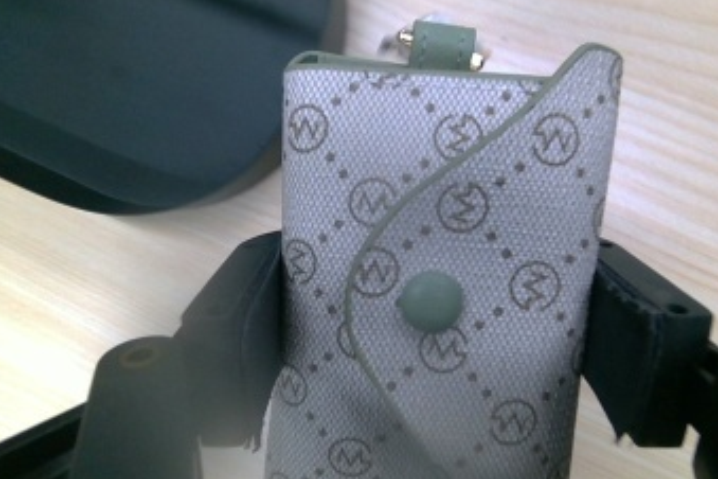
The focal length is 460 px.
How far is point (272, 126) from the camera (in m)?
0.18
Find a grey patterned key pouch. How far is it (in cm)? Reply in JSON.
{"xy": [441, 276], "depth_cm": 7.8}
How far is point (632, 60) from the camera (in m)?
0.16
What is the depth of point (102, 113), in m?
0.19
